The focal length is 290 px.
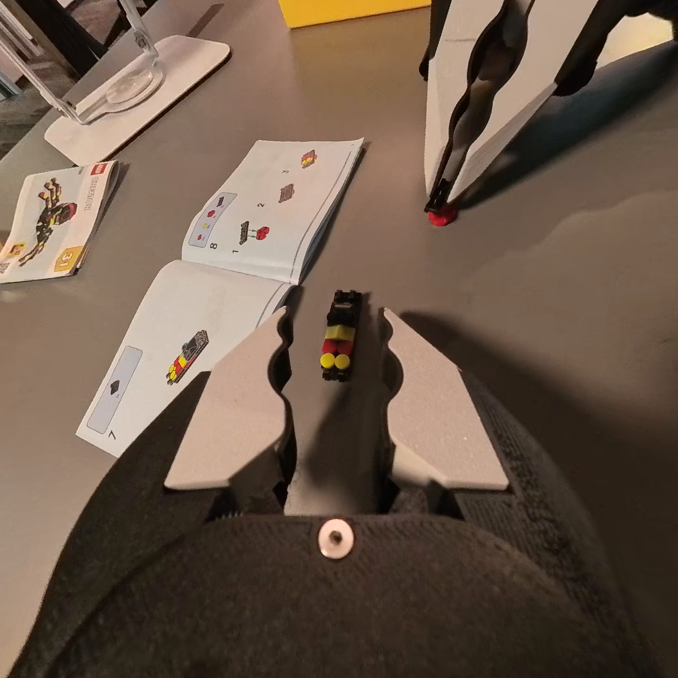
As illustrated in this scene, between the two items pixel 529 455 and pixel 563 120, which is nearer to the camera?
pixel 529 455

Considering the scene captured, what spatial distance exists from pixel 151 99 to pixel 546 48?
40.2 centimetres

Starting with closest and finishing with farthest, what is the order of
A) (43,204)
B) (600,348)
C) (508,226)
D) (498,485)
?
1. (498,485)
2. (600,348)
3. (508,226)
4. (43,204)

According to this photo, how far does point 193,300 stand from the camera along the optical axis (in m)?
0.191

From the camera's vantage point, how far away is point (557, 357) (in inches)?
5.48

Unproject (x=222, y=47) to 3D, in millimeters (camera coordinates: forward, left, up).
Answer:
(354, 141, 353)

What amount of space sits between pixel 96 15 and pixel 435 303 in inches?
187.36

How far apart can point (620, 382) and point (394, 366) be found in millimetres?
110

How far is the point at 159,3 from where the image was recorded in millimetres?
489

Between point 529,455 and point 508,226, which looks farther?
point 508,226

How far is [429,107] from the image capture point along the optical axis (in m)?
0.163

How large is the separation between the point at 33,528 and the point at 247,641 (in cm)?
21.2

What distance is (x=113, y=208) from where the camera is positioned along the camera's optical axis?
0.905 ft

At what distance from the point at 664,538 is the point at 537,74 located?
20.4 centimetres

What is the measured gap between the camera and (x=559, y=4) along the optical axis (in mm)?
131

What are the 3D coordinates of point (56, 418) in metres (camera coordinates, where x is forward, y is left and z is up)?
(0.191, 0.185, -0.052)

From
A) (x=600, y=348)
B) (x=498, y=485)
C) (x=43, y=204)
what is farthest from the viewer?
(x=43, y=204)

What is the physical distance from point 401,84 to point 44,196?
35.7 centimetres

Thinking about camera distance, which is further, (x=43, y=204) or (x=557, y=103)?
(x=43, y=204)

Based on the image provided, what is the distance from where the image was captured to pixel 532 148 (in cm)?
19.3

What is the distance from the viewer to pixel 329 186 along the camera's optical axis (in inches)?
8.47

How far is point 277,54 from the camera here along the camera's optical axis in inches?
12.80

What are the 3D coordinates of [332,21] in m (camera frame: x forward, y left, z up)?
(0.326, 0.007, 0.353)
